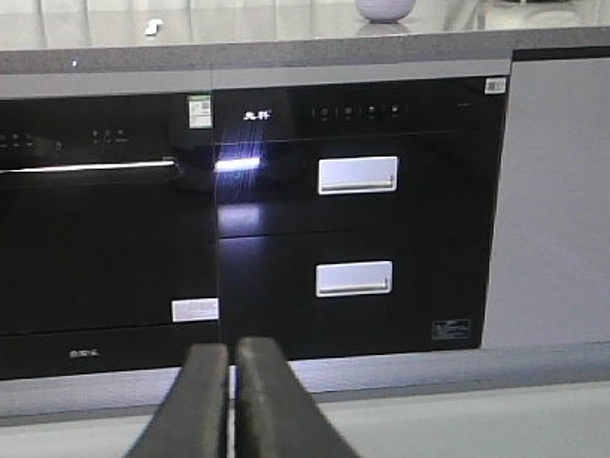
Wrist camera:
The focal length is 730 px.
[request] What distance separates pixel 313,72 from pixel 334,352? (in metres) A rough figure will do. Return JSON.
[reply] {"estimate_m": 0.6}
[request] Please report the distance between the lens and the bowl at 385,5. (in metres) A rough figure will do. Return JSON.
[reply] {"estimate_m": 1.5}
[request] Depth to the spoon at 154,26, please. (in metres) A rough figure will do. Return JSON.
[reply] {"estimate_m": 1.5}
[request] How far apart are the spoon at 154,26 and pixel 6,397 in real space, point to point? (in metres) A rough figure will do. Return JSON.
[reply] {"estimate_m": 0.9}
[request] From the camera, how far is pixel 422,296? (in metres) A rough figure will do. Return JSON.
[reply] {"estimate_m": 1.7}
